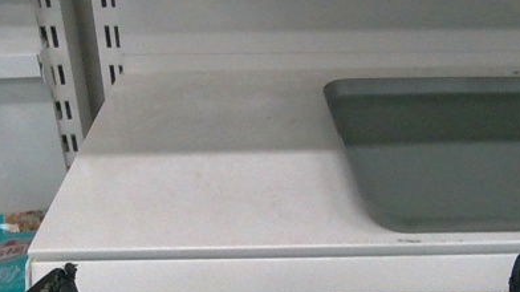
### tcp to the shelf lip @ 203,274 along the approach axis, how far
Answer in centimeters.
19.8 cm

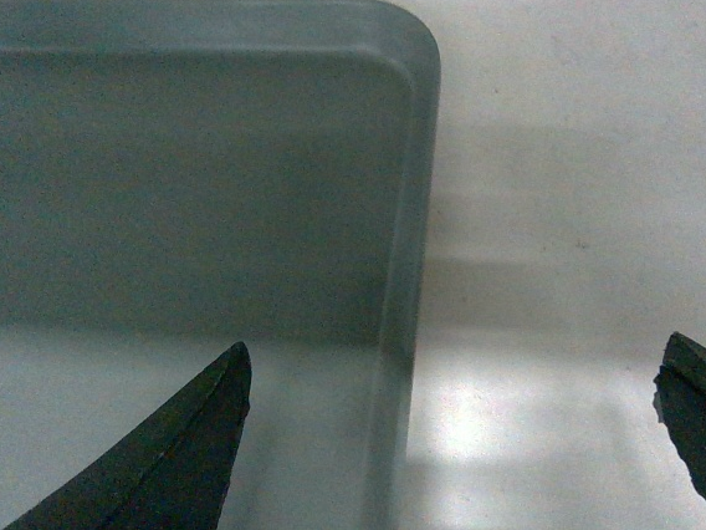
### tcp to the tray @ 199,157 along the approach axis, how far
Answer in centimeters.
7.9 cm

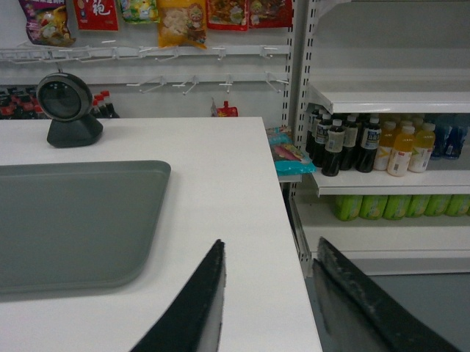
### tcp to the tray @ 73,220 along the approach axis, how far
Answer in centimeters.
22.3 cm

